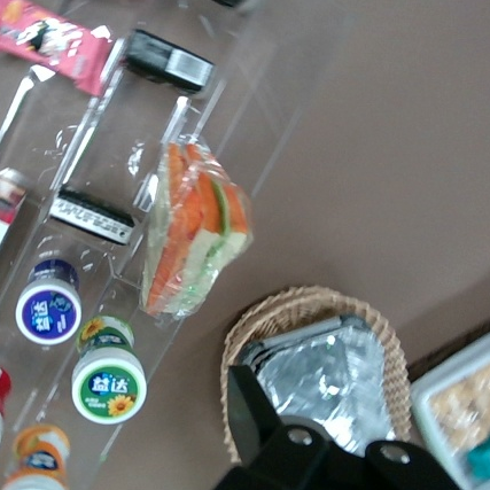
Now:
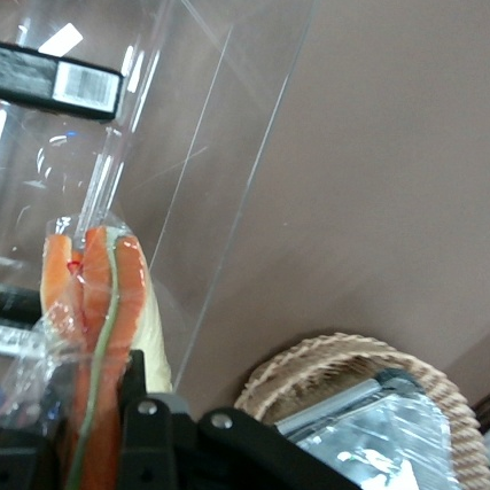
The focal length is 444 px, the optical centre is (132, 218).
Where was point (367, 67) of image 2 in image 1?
[367, 92]
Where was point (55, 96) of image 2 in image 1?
[167, 70]
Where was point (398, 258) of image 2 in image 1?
[368, 240]
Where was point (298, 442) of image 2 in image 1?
[274, 354]
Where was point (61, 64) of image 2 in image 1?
[175, 50]
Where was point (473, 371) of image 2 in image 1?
[411, 337]
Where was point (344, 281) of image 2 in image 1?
[326, 251]
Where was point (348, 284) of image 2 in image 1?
[328, 253]
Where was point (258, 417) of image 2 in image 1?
[249, 336]
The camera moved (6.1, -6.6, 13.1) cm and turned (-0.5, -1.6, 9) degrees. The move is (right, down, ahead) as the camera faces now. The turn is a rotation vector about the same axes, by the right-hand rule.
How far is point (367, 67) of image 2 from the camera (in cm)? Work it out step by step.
Same point in image 1: (367, 92)
Lens distortion: small
Corrected for the turn = (367, 92) rotated by (0.5, 1.6, -9) degrees = (360, 49)
Shift in y = 49 - 67 = -18 px
Pixels from centre = 49 - 218 = -169 px
Depth = (focal length * move down - pixels from centre * move ahead) / shift = (444 * (-6.6) - (-169) * 13.1) / (-18) = (-2930.4 - (-2213.9)) / (-18) = -716.5 / (-18) = 39.8 cm
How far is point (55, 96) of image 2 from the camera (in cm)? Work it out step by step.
Same point in image 1: (167, 70)
Lens distortion: small
Corrected for the turn = (167, 70) rotated by (0.5, 1.6, -9) degrees = (156, 61)
Shift in x = 156 - 55 = 101 px
Pixels from centre = 156 - 132 = 24 px
Depth = (focal length * move right - pixels from centre * move ahead) / shift = (444 * 6.1 - 24 * 13.1) / 101 = (2708.4 - 314.4) / 101 = 2394 / 101 = 23.7 cm
